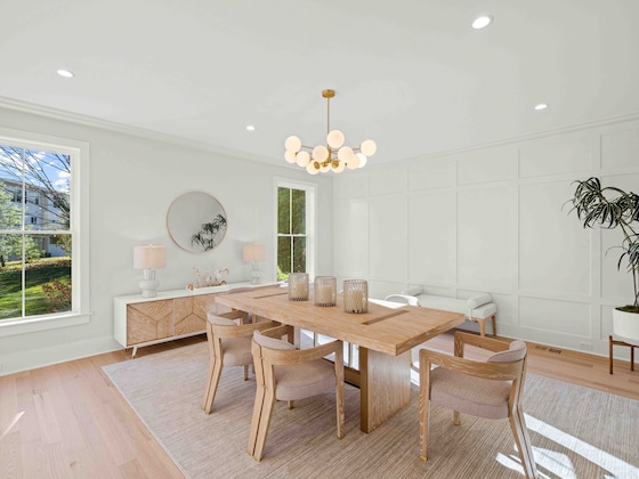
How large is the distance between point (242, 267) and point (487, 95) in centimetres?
392

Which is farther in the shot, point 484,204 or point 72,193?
point 484,204

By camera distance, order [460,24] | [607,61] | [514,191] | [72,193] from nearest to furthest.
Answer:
[460,24] < [607,61] < [72,193] < [514,191]

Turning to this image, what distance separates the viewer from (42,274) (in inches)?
139

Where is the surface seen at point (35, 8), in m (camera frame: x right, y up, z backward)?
(-1.66, 1.35, -1.85)

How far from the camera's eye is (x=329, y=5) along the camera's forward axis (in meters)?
1.86

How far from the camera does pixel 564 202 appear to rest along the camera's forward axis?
4.04 m

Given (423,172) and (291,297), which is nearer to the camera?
(291,297)

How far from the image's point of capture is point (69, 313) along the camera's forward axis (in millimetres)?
3598

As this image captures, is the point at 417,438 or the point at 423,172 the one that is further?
the point at 423,172

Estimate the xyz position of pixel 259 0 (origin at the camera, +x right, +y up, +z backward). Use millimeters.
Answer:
(-339, 1346, -1816)

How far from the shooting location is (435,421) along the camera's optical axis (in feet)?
8.00

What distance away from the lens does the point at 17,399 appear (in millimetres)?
2674

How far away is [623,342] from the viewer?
135 inches

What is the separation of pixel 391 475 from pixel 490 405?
2.27ft

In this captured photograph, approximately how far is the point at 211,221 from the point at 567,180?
185 inches

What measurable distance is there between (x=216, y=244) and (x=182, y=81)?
100 inches

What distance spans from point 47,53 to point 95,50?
369 mm

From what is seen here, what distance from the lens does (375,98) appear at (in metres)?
3.08

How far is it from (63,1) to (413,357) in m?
4.10

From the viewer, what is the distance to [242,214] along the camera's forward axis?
5134 mm

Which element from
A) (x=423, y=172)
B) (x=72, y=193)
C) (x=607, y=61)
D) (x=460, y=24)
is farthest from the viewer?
(x=423, y=172)

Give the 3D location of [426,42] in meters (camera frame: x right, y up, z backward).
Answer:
(0.72, 1.34, -2.22)
